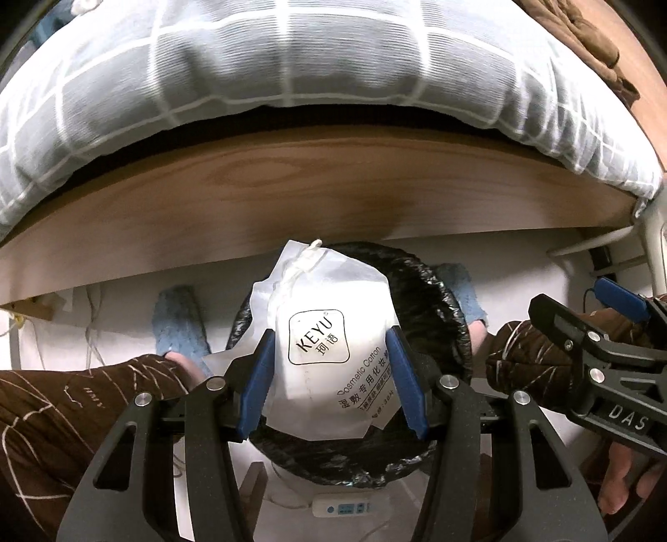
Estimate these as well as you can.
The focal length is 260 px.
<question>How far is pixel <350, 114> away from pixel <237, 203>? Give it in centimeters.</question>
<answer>9.9 centimeters</answer>
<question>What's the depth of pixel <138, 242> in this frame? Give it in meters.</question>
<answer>0.185 meters</answer>
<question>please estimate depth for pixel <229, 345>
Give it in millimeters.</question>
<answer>244 millimeters</answer>
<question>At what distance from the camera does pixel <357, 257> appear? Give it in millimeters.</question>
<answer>290 millimeters</answer>
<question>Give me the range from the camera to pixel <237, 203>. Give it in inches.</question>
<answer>6.7 inches</answer>
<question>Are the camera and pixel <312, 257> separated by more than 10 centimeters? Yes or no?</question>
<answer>yes</answer>
